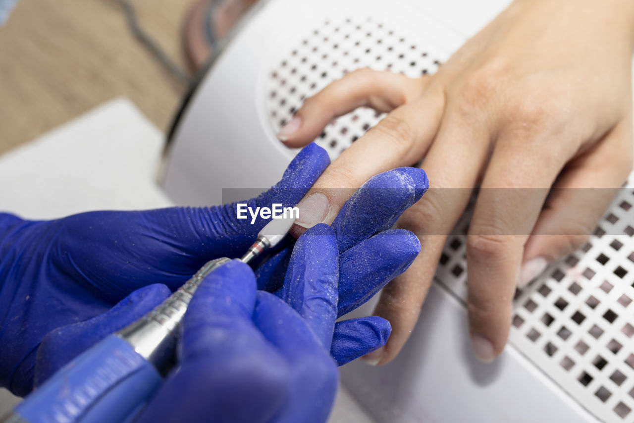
1. How far does the metal handpiece at (164, 322) lie from the point of view of this shot in centimeters?
around 18.0 centimetres
